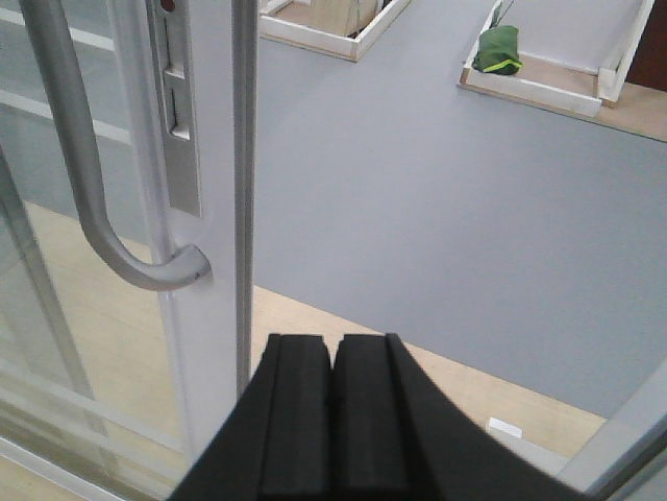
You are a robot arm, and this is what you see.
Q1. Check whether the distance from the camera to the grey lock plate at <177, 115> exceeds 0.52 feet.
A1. Yep.

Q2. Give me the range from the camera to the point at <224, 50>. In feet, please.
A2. 1 foot.

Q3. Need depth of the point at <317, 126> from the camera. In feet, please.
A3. 7 feet.

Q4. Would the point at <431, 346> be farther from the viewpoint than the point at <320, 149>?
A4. Nope.

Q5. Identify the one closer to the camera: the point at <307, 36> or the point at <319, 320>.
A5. The point at <319, 320>.

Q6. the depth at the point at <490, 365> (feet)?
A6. 4 feet.

